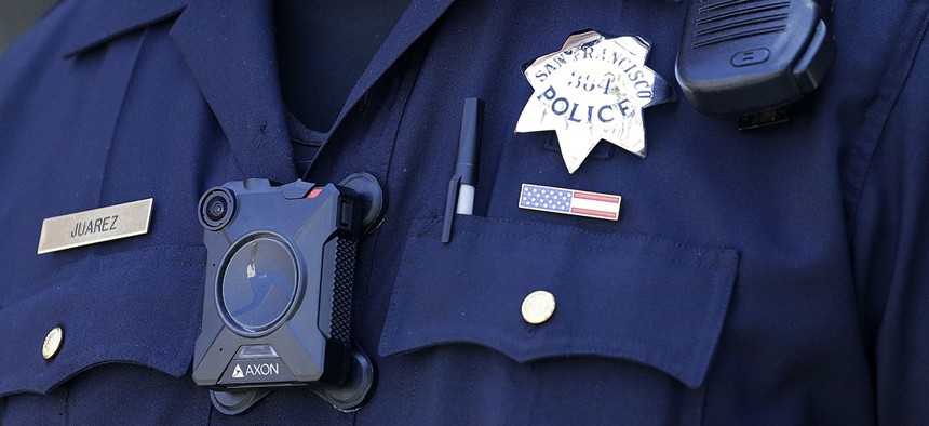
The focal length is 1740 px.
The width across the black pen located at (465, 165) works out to 1 cm.
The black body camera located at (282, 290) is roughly 6 cm across.
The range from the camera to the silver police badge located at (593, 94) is 75 cm.
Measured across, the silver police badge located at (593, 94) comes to 6 cm.
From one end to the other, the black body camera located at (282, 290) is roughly 10 cm.
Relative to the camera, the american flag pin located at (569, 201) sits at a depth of 74 cm.
